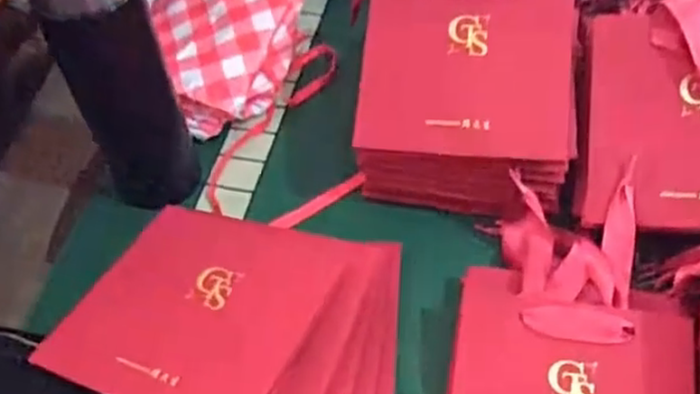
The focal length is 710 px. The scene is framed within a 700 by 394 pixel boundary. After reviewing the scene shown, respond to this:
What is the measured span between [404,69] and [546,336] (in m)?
0.20

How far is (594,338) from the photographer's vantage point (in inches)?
16.74

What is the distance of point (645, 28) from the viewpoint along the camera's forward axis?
47.6cm

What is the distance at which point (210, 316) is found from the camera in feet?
1.41

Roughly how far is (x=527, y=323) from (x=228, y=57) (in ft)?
1.04

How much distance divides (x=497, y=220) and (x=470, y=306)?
0.299 ft

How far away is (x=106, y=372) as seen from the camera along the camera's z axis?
397 mm

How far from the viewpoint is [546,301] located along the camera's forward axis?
44.3cm

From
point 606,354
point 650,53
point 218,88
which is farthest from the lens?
point 218,88

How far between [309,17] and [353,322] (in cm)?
33.7

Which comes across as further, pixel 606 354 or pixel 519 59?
pixel 519 59

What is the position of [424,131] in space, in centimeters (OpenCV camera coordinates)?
(5.0, -4.4, 48.0)

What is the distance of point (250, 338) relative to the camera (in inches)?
16.42

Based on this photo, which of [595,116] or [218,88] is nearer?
[595,116]

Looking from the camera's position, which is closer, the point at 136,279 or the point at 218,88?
the point at 136,279

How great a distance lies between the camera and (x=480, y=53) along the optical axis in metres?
0.49

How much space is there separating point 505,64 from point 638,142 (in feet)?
0.34

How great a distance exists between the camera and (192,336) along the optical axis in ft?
1.38

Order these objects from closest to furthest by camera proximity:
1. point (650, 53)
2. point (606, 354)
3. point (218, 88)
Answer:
point (606, 354) → point (650, 53) → point (218, 88)

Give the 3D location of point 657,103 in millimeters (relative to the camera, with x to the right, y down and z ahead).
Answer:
(205, -63, 474)

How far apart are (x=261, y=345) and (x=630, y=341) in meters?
0.22

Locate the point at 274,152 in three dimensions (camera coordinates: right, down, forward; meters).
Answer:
(-0.061, -0.035, 0.579)

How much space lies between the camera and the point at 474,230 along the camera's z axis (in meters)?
0.52
